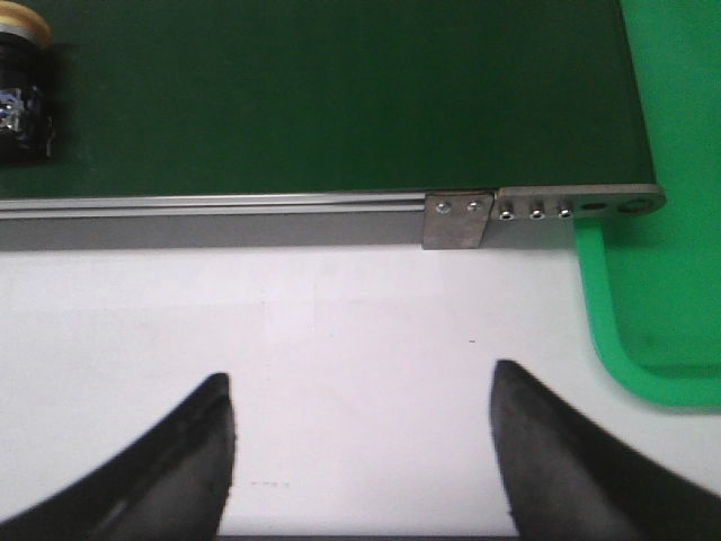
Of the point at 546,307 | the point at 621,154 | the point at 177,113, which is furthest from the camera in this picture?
the point at 546,307

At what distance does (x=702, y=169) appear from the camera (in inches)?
13.29

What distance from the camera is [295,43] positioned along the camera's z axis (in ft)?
0.998

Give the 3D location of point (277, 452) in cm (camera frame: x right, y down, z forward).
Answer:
(-4.2, 10.5, 29.9)

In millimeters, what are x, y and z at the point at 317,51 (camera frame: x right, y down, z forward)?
(-22, -112, 302)

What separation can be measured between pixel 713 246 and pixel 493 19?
0.180m

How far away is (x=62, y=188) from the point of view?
284 mm

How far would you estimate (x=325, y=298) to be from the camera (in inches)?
12.90

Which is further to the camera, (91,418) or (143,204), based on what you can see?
(91,418)

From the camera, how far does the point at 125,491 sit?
0.072 meters

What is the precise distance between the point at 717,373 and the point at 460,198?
0.166 m

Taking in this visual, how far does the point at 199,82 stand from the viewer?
29.9cm

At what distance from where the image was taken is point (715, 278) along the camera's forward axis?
1.032ft

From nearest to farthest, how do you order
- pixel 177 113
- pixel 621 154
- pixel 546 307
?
pixel 621 154
pixel 177 113
pixel 546 307

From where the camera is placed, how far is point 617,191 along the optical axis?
263 millimetres

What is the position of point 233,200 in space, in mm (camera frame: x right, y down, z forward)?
(-62, -29, 279)

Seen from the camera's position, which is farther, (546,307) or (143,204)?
(546,307)

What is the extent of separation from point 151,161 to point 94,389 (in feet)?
0.443

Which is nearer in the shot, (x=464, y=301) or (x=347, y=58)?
(x=347, y=58)

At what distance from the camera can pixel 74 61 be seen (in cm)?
31.0

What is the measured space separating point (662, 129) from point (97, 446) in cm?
38.2

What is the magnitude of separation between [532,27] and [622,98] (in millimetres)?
61

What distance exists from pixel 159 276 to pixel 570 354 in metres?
0.244
